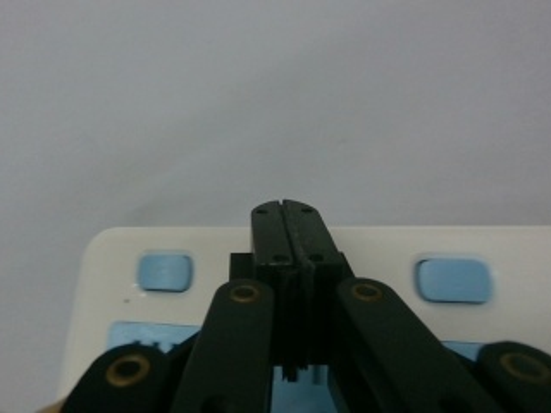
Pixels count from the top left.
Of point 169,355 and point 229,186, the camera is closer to point 169,355.
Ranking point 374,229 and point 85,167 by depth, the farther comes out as point 85,167.
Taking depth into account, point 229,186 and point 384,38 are 0.096 m apart.
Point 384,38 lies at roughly 0.170 m from the camera.
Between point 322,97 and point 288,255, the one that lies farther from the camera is point 322,97.
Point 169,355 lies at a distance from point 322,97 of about 0.132 m.
